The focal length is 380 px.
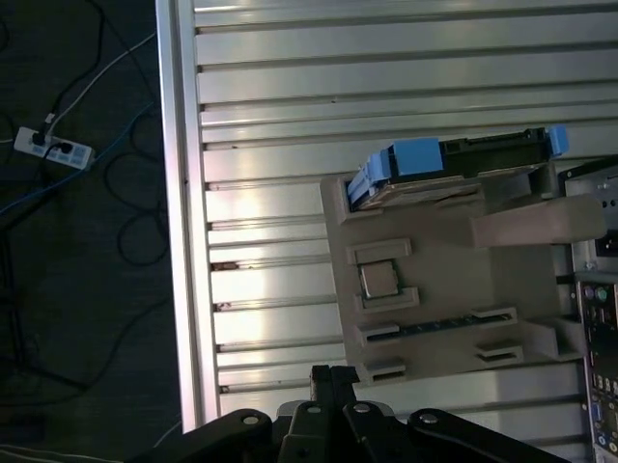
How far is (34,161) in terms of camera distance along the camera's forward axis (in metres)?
1.195

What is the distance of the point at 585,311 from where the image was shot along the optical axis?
0.363 m

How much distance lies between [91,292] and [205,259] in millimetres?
1014

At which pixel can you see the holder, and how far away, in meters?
(435, 251), 0.372 meters

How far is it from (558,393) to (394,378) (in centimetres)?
17.8

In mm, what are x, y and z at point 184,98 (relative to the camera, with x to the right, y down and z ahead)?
(-123, -139, 382)

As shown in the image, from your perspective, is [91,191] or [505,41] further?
[91,191]

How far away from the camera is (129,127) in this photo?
122.0cm

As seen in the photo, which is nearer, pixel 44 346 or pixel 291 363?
pixel 291 363

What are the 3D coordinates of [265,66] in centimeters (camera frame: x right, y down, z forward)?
(-4.3, -17.4, 38.7)

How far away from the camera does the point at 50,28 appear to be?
1.233 metres

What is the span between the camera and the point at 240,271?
1.234ft

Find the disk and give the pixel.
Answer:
[492, 145]

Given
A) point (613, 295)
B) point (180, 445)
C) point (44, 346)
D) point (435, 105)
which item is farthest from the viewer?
point (44, 346)

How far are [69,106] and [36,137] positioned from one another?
0.459 feet

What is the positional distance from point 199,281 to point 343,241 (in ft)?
0.478

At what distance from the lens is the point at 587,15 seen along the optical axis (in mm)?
395

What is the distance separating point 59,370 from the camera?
3.870 ft

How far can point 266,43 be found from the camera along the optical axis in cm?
38.6
